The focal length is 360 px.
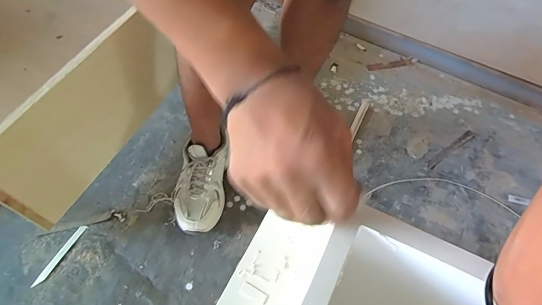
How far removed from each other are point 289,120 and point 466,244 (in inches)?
29.08

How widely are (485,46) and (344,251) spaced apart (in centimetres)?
106.8

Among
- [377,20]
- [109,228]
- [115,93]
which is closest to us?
[115,93]

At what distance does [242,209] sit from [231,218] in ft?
0.103

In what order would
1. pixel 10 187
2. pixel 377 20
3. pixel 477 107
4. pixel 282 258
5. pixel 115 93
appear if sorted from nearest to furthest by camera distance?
pixel 282 258
pixel 10 187
pixel 115 93
pixel 477 107
pixel 377 20

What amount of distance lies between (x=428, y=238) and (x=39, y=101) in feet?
1.892

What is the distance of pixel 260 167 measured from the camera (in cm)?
22.8

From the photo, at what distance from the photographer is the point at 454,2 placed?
117.5 cm

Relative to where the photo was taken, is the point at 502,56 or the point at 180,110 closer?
the point at 180,110

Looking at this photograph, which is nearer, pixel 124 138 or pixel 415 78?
pixel 124 138

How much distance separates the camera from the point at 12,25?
1.086m

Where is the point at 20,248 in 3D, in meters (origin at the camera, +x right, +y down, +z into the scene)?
(-0.529, 0.202, 0.751)

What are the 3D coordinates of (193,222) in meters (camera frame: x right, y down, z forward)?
(-0.159, 0.143, 0.727)

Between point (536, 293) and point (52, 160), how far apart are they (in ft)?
2.245

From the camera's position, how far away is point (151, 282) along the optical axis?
725mm

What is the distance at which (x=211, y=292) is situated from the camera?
71.9cm

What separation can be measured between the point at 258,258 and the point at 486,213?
730 millimetres

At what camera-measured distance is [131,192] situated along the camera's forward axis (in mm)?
824

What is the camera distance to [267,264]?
1.022 ft

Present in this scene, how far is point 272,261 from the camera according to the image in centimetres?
31.3

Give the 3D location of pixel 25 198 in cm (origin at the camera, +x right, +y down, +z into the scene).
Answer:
(-42.2, 8.0, 61.2)

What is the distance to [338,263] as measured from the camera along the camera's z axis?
0.868ft
